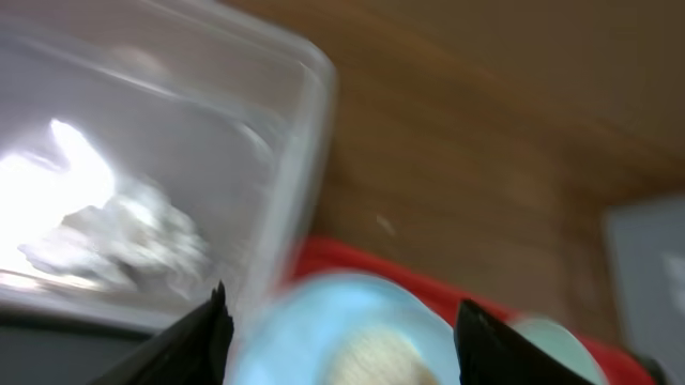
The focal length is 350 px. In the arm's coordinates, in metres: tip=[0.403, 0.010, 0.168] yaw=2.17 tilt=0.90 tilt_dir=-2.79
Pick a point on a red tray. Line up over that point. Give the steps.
Red tray: at (326, 256)
Spot straight below the gripper: (268, 331)
Gap right in the image: about 0.042 m
Gap up in the image: about 0.058 m
Image right, in the arm's axes = (cos(yaw), sin(yaw)) = (cos(2.17), sin(2.17)) = (-0.564, 0.826)
Image up, in the arm's axes = (-sin(yaw), cos(yaw)) = (-0.826, -0.564)
Move = gap right * image right + gap up * image up = 0.042 * (-0.564, 0.826) + 0.058 * (-0.826, -0.564) = (-0.072, 0.002) m
Target = tip + move = (0.403, 0.010) + (-0.072, 0.002) = (0.331, 0.012) m
Length of the move = sqrt((-0.072)^2 + 0.002^2) = 0.072 m
Lined up already (within 0.02 m)? 0.072 >= 0.02, so no
